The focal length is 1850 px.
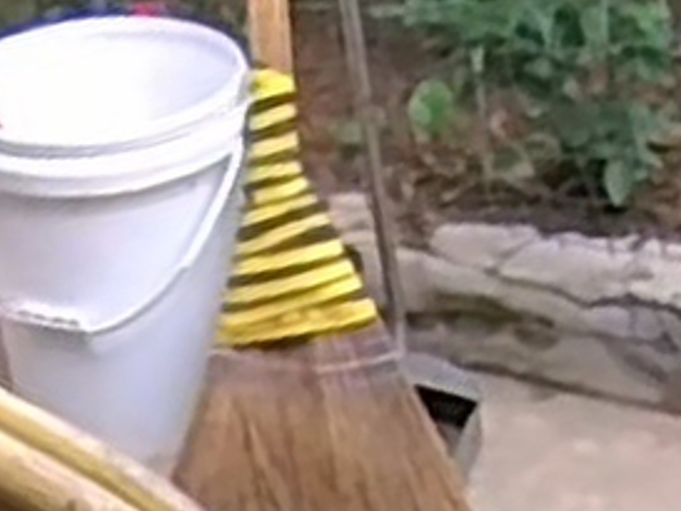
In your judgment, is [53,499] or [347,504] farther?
[347,504]

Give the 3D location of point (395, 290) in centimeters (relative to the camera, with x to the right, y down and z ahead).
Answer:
(5.9, 3.8, 199.2)

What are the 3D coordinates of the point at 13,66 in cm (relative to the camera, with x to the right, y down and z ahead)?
(-35.2, -20.5, 202.9)

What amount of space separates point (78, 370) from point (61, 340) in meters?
0.035

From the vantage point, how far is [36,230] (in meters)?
1.794

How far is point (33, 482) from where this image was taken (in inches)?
34.17

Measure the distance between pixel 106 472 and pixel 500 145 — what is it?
1.376m

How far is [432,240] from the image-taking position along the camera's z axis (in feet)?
6.549

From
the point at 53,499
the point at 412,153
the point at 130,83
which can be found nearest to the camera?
the point at 53,499

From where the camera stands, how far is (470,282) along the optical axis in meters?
1.971

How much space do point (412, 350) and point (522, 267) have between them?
15.5cm

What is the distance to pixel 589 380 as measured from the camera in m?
1.961

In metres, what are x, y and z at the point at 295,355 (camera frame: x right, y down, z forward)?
(-0.043, 0.096, 1.781)

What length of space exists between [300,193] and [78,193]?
0.691ft

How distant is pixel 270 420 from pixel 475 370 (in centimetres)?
30.8

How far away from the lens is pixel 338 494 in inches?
69.17

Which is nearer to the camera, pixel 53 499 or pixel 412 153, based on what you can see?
pixel 53 499

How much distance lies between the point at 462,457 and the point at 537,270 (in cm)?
22.0

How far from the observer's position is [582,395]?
197.2 centimetres

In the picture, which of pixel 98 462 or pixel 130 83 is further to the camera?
pixel 130 83

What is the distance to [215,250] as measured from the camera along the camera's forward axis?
177.7cm

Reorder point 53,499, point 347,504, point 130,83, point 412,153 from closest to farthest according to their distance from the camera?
point 53,499
point 347,504
point 130,83
point 412,153

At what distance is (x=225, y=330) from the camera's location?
5.859 ft
